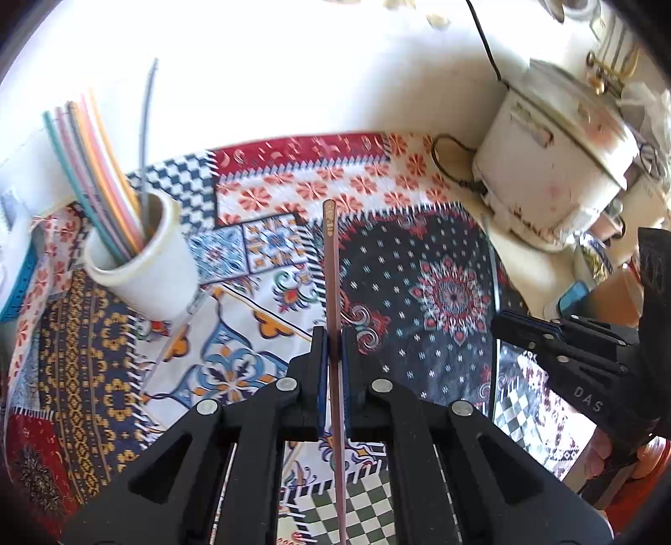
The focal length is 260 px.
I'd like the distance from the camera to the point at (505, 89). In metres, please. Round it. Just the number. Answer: 0.30
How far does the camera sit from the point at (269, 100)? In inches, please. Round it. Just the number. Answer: 10
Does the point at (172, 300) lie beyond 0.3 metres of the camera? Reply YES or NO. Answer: NO
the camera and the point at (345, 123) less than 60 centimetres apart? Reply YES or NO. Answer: YES
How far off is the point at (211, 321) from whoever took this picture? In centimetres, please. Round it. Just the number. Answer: 22
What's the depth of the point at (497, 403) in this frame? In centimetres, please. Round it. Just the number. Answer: 21
